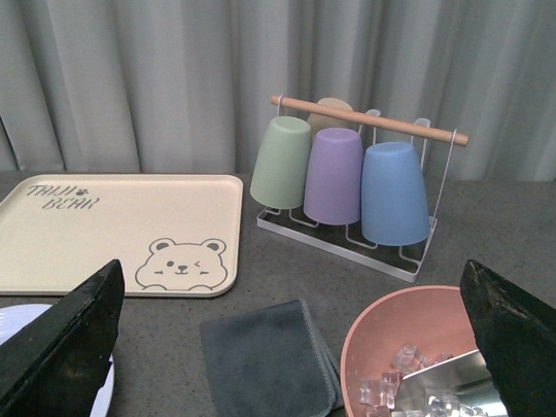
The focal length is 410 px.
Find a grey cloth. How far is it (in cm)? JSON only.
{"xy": [267, 363], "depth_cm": 39.9}
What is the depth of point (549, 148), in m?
0.683
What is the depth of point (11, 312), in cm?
43.2
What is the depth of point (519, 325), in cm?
8.1
